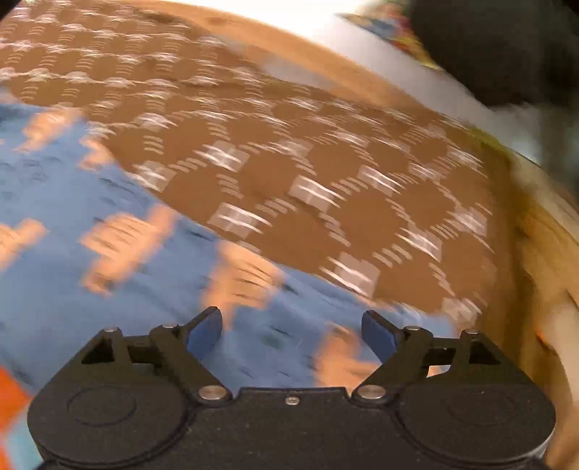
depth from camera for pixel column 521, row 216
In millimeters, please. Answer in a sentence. The camera sees pixel column 521, row 216 at a depth of 320 millimeters.
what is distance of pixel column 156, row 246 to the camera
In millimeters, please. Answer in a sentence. From where the picture was taken, pixel column 156, row 246 is about 174 millimeters away.
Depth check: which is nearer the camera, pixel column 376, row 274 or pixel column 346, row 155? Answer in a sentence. Comparing pixel column 376, row 274 with pixel column 346, row 155, the nearer to the camera is pixel column 376, row 274.
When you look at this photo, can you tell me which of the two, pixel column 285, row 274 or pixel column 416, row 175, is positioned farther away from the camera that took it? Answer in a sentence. Between pixel column 285, row 274 and pixel column 416, row 175, the one lying at greater depth is pixel column 416, row 175.
